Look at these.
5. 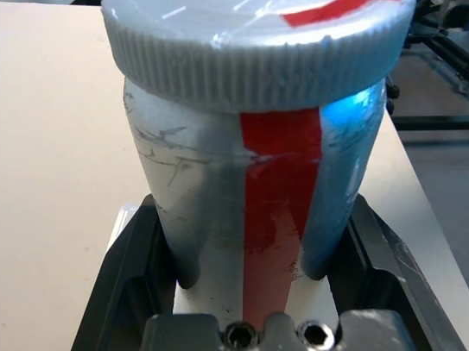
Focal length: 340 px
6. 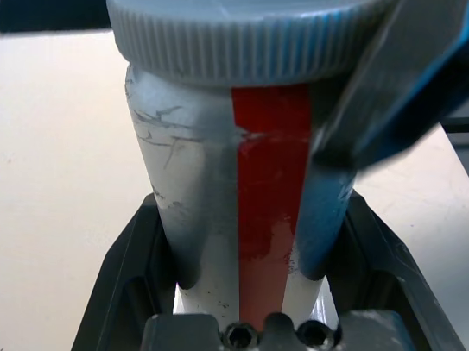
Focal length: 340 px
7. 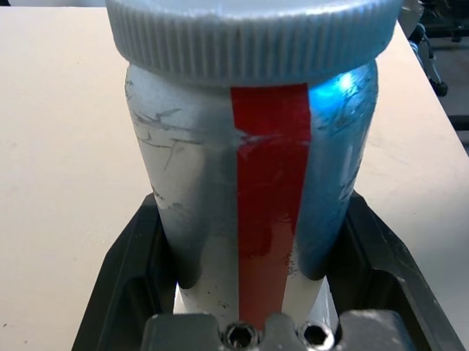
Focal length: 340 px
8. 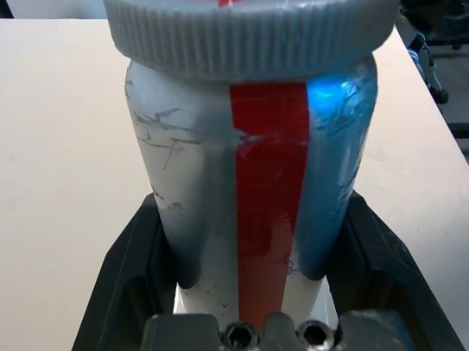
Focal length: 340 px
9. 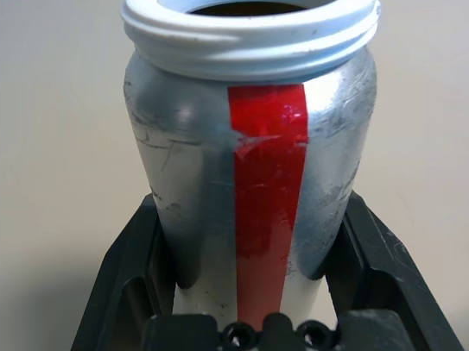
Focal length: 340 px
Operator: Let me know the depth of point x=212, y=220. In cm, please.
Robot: 7.2 cm
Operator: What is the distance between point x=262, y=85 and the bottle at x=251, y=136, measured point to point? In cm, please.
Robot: 0.9 cm
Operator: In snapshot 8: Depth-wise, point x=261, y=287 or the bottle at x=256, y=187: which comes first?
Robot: the bottle at x=256, y=187
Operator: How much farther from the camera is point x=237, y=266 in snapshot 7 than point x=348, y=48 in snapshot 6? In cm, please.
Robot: 3.9 cm
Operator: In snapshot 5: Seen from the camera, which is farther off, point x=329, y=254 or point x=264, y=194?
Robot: point x=329, y=254
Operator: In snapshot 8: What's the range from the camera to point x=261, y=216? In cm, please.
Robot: 7.9 cm
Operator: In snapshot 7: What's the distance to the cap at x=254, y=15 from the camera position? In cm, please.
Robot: 5.6 cm
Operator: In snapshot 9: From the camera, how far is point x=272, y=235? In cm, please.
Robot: 7.4 cm
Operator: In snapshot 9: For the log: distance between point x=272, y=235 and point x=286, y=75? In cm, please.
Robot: 3.4 cm
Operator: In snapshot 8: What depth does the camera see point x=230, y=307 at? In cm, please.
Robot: 10.5 cm
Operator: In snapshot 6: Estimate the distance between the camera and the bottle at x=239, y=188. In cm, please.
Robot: 6.6 cm
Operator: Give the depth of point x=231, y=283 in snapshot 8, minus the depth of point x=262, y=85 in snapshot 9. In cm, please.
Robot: 3.9 cm
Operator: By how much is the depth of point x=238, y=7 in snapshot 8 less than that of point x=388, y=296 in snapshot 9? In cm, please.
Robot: 2.0 cm
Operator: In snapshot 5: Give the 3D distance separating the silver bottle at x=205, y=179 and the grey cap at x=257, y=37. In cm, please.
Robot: 2.7 cm
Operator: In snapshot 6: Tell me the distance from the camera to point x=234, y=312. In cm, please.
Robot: 9.7 cm
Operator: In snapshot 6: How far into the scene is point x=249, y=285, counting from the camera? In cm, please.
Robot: 8.9 cm
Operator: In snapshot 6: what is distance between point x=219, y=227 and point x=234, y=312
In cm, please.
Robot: 3.6 cm
